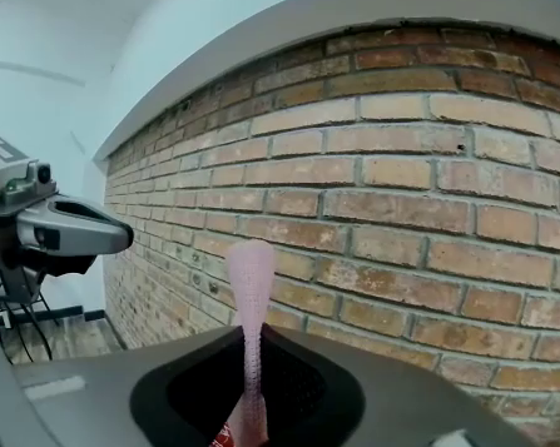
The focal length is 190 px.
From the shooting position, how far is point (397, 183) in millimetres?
278

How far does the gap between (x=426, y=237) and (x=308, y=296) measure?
22.0 centimetres

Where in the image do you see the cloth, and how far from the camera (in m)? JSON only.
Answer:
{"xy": [251, 293], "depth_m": 0.100}

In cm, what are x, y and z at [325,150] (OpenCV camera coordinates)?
(8.4, -13.4, 33.9)

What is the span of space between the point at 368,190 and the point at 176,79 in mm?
590

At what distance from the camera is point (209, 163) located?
49.3 cm

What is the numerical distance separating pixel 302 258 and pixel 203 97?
0.595 meters

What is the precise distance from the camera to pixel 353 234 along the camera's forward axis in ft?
1.011

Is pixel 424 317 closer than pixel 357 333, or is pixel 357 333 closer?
pixel 424 317

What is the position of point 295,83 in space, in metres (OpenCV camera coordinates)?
(0.040, -0.311, 0.372)

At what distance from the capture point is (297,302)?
34.8cm

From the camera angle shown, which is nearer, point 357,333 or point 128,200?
point 357,333

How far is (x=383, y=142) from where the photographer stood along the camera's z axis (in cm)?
28.9

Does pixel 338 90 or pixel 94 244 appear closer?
pixel 94 244

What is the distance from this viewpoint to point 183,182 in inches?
21.84

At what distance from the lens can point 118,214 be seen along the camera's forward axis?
935mm

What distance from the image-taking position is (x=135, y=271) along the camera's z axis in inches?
29.65

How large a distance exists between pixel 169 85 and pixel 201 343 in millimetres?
682
